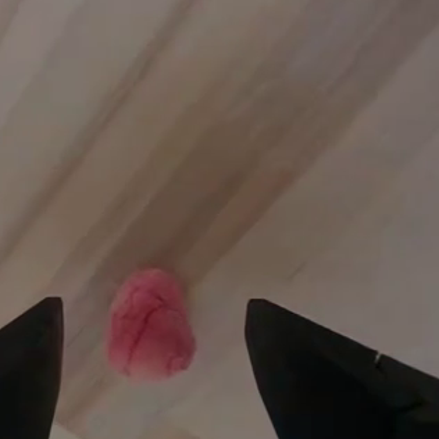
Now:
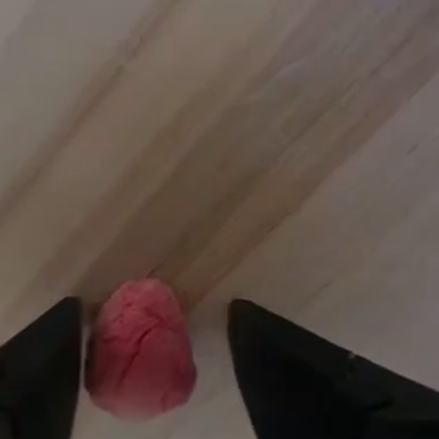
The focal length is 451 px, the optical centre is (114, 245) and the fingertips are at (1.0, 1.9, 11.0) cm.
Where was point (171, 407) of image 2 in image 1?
[175, 372]
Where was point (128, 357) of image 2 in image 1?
[137, 332]
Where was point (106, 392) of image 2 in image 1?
[121, 361]
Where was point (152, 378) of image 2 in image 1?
[158, 348]
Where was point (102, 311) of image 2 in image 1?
[117, 294]
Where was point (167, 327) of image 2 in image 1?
[169, 307]
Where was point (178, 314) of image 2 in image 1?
[178, 296]
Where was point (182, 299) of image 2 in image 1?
[183, 281]
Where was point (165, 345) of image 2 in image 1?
[168, 321]
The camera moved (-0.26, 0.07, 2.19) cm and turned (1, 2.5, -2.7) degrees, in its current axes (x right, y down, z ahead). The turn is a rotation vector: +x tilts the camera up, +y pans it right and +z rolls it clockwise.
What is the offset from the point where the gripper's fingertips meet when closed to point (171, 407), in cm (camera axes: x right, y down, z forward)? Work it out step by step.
Same point in image 1: (175, 372)
Lens distortion: small
Corrected for the turn = (175, 372) rotated by (-1, -2.5, 2.7) degrees = (149, 382)
Disparity in y = 382 - 407 = -25 px
Pixels from centre = 382 - 245 = 137 px
Depth = (focal length × move down - pixels from centre × move ahead) / disparity = (451 × 0.07 - 137 × 2.19) / (-25) = (31.57 - 300.03) / (-25) = -268.46 / (-25) = 10.7 cm
Right of the camera = (x - centre x) × depth / focal length = (171 - 114) × 10.7 / 451 = 1.4 cm
Down from the camera = (y - centre y) × depth / focal length = (407 - 245) × 10.7 / 451 = 3.8 cm
Offset = (right, down, depth) - fingertips = (1.4, 3.8, 10.7) - (1.0, 1.9, 11.0) = (0.4, 1.9, -0.3) cm
Between the fingers? maybe
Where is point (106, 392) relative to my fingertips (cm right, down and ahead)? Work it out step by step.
Same point in image 1: (121, 361)
Lens distortion: small
Corrected for the turn = (121, 361) rotated by (-1, -2.5, 2.7) degrees = (96, 369)
Disparity in y = 369 - 392 = -23 px
Pixels from centre = 369 - 245 = 124 px
Depth = (focal length × move down - pixels from centre × move ahead) / disparity = (451 × 0.07 - 124 × 2.19) / (-23) = (31.57 - 271.56) / (-23) = -239.99 / (-23) = 10.4 cm
Right of the camera = (x - centre x) × depth / focal length = (106 - 114) × 10.4 / 451 = -0.2 cm
Down from the camera = (y - centre y) × depth / focal length = (392 - 245) × 10.4 / 451 = 3.4 cm
Offset = (right, down, depth) - fingertips = (-0.2, 3.4, 10.4) - (1.0, 1.9, 11.0) = (-1.2, 1.5, -0.6) cm
Between the fingers? maybe
